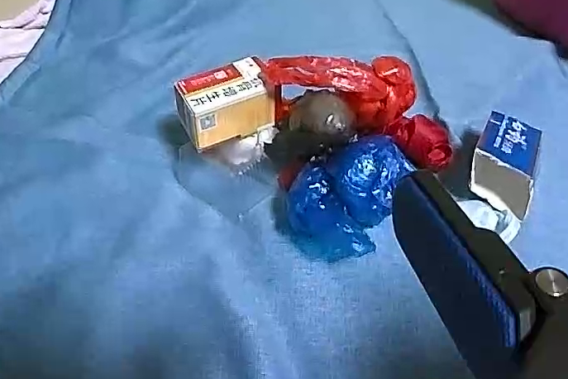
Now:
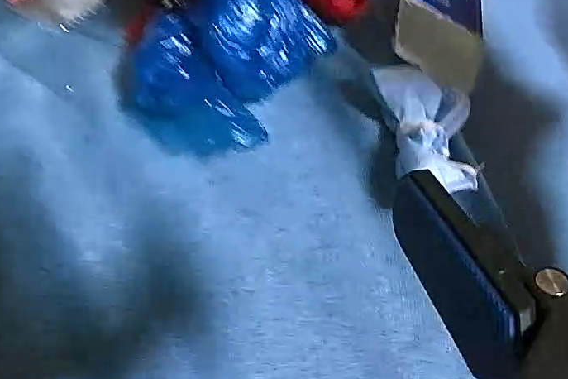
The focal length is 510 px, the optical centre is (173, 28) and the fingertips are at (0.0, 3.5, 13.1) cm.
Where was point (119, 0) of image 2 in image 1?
[277, 154]
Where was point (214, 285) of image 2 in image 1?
[332, 346]
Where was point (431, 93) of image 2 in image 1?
[492, 218]
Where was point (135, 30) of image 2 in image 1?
[288, 176]
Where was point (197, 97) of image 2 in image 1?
[330, 222]
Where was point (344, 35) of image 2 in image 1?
[435, 178]
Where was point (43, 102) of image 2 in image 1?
[220, 225]
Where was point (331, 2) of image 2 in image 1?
[427, 156]
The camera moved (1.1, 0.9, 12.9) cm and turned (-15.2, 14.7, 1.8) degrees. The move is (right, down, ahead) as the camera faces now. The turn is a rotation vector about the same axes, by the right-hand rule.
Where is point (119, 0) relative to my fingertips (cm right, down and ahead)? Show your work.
Same point in image 1: (277, 154)
Lens distortion: too large to triangulate
Depth by eye ≈ 31.2 cm
Right of the camera = (x - centre x) * depth / focal length = (119 - 173) * 31.2 / 510 = -3.3 cm
Down from the camera = (y - centre y) * depth / focal length = (0 - 28) * 31.2 / 510 = -1.7 cm
From the fingertips = (right, down, depth) - fingertips = (-3.3, -1.7, 31.2) - (0.0, 3.5, 13.1) = (-3.3, -5.2, 18.1) cm
Between the fingers? no
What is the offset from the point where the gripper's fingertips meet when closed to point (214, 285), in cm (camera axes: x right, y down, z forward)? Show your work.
Same point in image 1: (332, 346)
Lens distortion: too large to triangulate
Depth by eye ≈ 20.6 cm
Right of the camera ≈ 1.8 cm
Down from the camera ≈ 11.5 cm
From the fingertips = (right, down, depth) - fingertips = (1.8, 11.5, 20.6) - (0.0, 3.5, 13.1) = (1.8, 8.0, 7.5) cm
Between the fingers? no
